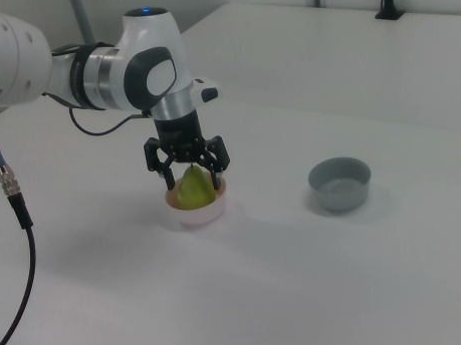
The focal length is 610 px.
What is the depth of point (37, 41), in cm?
71.0
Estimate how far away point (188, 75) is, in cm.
102.6
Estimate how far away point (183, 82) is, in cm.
101.2
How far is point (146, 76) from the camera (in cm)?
90.2
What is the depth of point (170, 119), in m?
1.055
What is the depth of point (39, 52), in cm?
70.8
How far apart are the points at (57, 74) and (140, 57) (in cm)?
12.5
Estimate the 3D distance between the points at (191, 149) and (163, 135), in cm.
6.0
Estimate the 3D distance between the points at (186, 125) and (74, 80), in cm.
20.3
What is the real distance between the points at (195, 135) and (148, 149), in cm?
10.3
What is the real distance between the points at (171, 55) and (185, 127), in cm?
13.5
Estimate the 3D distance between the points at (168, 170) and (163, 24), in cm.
30.4
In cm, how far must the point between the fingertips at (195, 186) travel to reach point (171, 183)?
4.6
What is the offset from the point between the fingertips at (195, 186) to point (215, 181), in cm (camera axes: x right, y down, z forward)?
4.2, -1.1, -3.0
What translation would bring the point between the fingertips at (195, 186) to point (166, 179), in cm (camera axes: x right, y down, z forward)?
-5.2, -1.4, -1.1
